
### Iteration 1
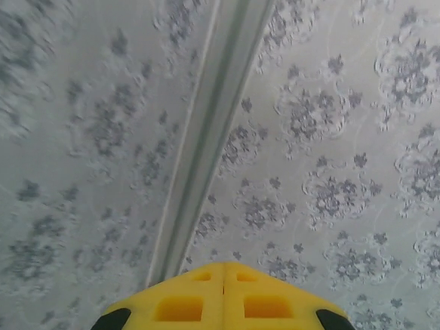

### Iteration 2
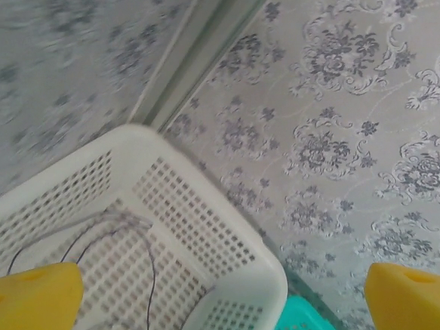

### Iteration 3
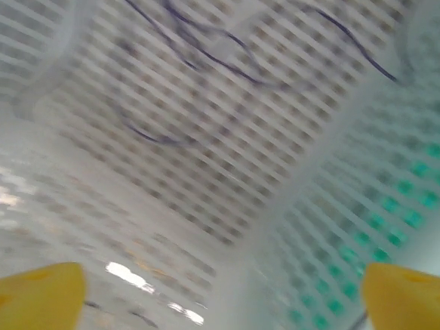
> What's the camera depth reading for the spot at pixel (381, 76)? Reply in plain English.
Maybe 19.1 centimeters.
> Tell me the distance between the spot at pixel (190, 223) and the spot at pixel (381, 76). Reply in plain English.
Around 16.5 centimeters, point to point.
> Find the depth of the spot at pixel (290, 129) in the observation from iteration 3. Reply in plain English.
It's roughly 20.5 centimeters from the lens.
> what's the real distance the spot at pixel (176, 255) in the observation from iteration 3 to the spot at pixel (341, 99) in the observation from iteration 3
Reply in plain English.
About 16.7 centimeters, straight-line.
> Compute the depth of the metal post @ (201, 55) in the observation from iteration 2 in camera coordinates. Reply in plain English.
The camera is 25.1 centimeters from the metal post @ (201, 55) in the observation from iteration 2.
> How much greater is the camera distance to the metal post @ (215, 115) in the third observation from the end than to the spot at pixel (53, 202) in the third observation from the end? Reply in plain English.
By about 12.0 centimeters.
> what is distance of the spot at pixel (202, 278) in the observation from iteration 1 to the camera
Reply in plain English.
I'd estimate 8.1 centimeters.
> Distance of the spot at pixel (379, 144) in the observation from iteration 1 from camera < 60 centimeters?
Yes.
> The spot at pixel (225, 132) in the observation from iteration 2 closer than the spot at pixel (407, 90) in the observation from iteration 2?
No.
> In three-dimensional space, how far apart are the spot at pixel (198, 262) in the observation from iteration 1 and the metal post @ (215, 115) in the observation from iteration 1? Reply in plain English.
The distance is about 24.0 centimeters.
